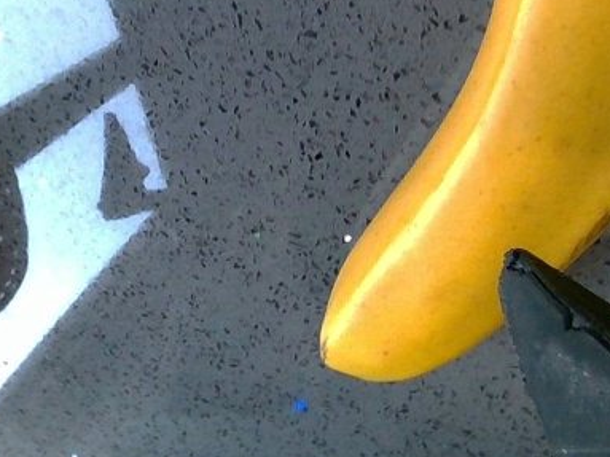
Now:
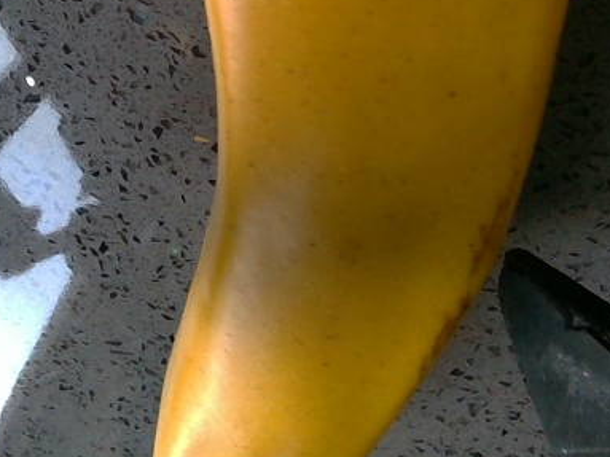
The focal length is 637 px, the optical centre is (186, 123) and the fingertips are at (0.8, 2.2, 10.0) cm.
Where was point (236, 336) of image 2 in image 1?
[454, 197]
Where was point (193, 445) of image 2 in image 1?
[384, 283]
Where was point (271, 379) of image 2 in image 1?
[471, 233]
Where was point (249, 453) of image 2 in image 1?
[432, 290]
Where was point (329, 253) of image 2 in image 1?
[546, 146]
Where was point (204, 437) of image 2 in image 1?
[398, 276]
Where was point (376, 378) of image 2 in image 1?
[543, 247]
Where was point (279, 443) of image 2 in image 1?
[458, 285]
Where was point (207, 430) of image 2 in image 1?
[403, 271]
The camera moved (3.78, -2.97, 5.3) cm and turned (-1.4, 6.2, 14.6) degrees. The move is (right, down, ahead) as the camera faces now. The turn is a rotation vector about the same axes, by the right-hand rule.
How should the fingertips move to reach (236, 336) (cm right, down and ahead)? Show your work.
Match in image 1: (454, 197)
Lens distortion: small
Without the rotation = (454, 197) rotated by (1.4, -6.2, -14.6) degrees = (384, 120)
Parallax in y = 120 - 336 = -216 px
Pixels from centre = 120 - 123 = -3 px
Depth = (focal length × move down - pixels from centre × move ahead) / parallax = (637 × (-2.97) - (-3) × 5.3) / (-216) = (-1891.89 - (-15.9)) / (-216) = -1875.99 / (-216) = 8.7 cm
Right of the camera = (x - centre x) × depth / focal length = (236 - 186) × 8.7 / 637 = 0.7 cm
Down from the camera = (y - centre y) × depth / focal length = (336 - 123) × 8.7 / 637 = 2.9 cm
Offset = (right, down, depth) - fingertips = (0.7, 2.9, 8.7) - (0.8, 2.2, 10.0) = (-0.1, 0.7, -1.3) cm
If I closed now, would that point be between the fingertips? yes
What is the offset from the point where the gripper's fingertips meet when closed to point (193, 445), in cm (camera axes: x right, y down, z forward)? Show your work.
Match in image 1: (384, 283)
Lens distortion: small
Without the rotation = (384, 283) rotated by (1.4, -6.2, -14.6) degrees = (341, 218)
Parallax in y = 218 - 445 = -227 px
Pixels from centre = 218 - 123 = 95 px
Depth = (focal length × move down - pixels from centre × move ahead) / parallax = (637 × (-2.97) - 95 × 5.3) / (-227) = (-1891.89 - 503.5) / (-227) = -2395.39 / (-227) = 10.6 cm
Right of the camera = (x - centre x) × depth / focal length = (193 - 186) × 10.6 / 637 = 0.1 cm
Down from the camera = (y - centre y) × depth / focal length = (445 - 123) × 10.6 / 637 = 5.4 cm
Offset = (right, down, depth) - fingertips = (0.1, 5.4, 10.6) - (0.8, 2.2, 10.0) = (-0.7, 3.2, 0.6) cm
If I closed now, would that point be between the fingertips? no
